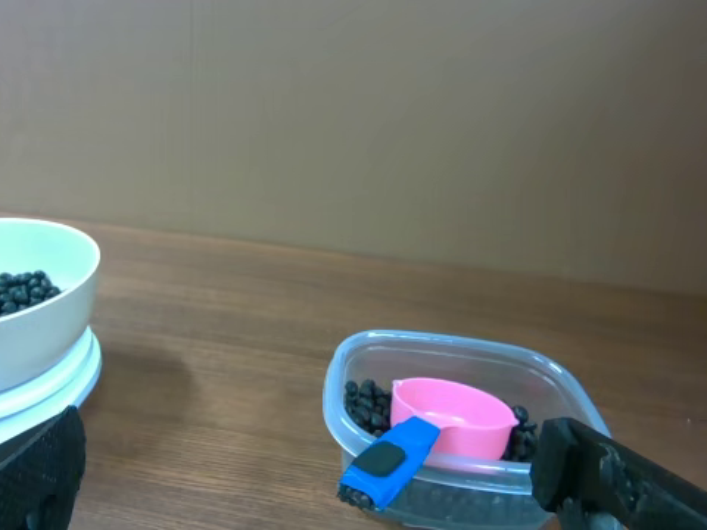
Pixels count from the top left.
What's the z-distance of point (195, 380) from the camera (cm)? Just the number.
37.5

Looking at this photo, what's the depth of point (486, 118) (cm)? Just the number.
56.9

Does the gap between the lens and point (688, 334) exceed 30 centimeters?
yes

Quick one: depth of point (77, 111) (cm)? Just the number.
57.1

